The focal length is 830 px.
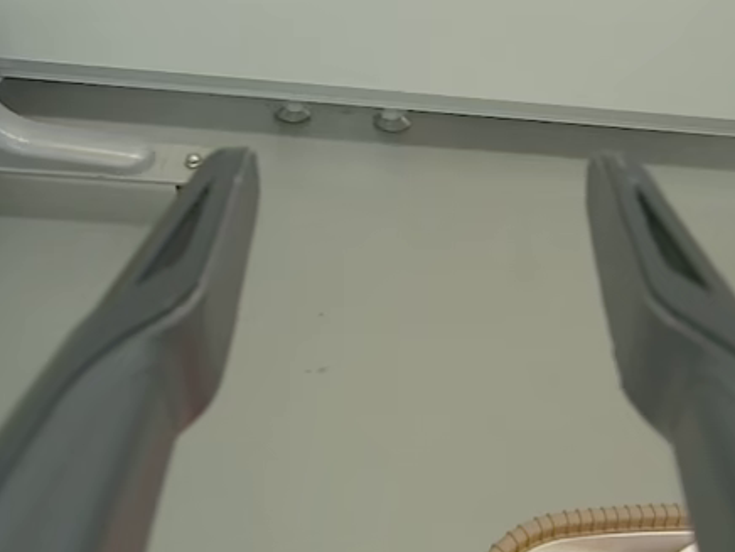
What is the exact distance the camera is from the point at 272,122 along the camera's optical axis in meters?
0.782

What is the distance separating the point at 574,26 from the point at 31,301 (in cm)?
50.0

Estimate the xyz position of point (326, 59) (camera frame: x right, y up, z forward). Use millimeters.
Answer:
(-37, 198, 747)

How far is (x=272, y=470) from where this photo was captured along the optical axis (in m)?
0.555

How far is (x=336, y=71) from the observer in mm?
755

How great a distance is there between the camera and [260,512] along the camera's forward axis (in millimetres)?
537

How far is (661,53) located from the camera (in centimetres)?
73.0

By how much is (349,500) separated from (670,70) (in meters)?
0.481

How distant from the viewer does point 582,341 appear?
63.9 cm

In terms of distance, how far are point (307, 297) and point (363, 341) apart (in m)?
0.057

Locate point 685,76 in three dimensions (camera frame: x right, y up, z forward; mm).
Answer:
(298, 184, 746)

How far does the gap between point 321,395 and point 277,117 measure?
30.3 centimetres

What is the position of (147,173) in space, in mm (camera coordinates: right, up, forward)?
(-167, 79, 636)

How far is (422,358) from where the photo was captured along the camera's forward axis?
0.612m

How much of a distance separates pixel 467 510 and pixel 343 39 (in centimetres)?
41.0

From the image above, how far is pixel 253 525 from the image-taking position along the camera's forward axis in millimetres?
531

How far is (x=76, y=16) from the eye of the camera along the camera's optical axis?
71.8cm
